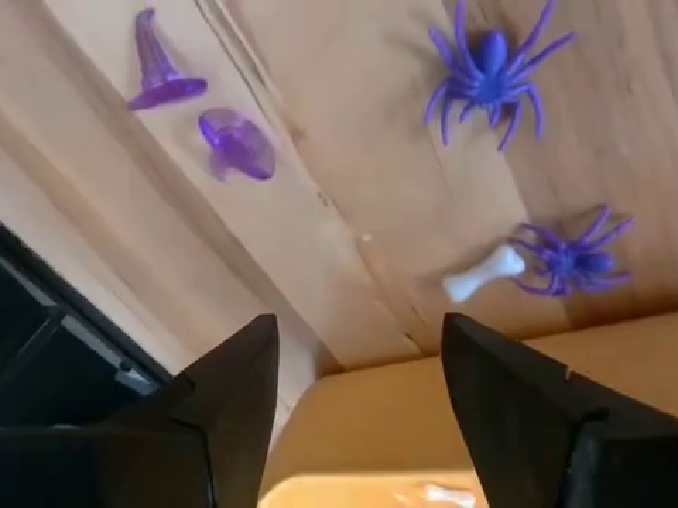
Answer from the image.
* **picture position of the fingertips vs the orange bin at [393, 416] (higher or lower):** Higher
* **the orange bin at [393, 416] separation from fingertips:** 2.1 inches
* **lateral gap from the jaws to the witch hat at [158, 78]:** 2.2 inches left
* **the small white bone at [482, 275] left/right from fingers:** 1.5 inches right
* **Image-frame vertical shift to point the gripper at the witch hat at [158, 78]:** Up
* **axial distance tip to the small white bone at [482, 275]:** 1.3 inches
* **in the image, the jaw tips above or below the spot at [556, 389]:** Above
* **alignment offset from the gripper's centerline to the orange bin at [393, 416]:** 0.5 inches right, then 1.8 inches down
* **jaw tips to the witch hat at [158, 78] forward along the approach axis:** 1.4 inches
